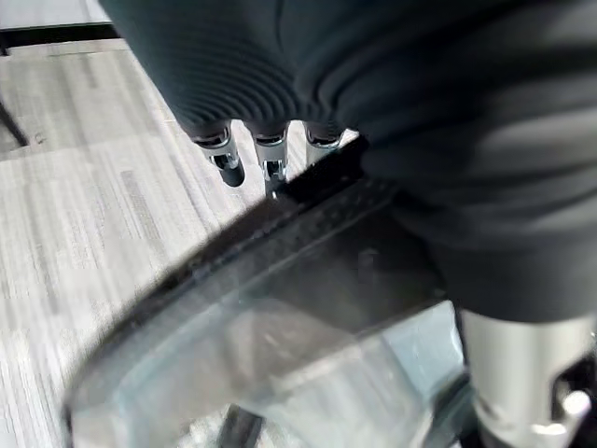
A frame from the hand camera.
1. Does the gap between the lens and pixel (568,295) exceed 3 cm? (Y/N)
Y
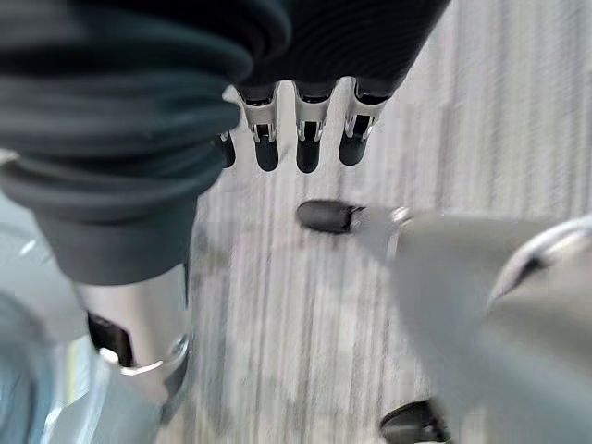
2. Does the gap between the lens and pixel (250,380) exceed 30 cm? (Y/N)
Y
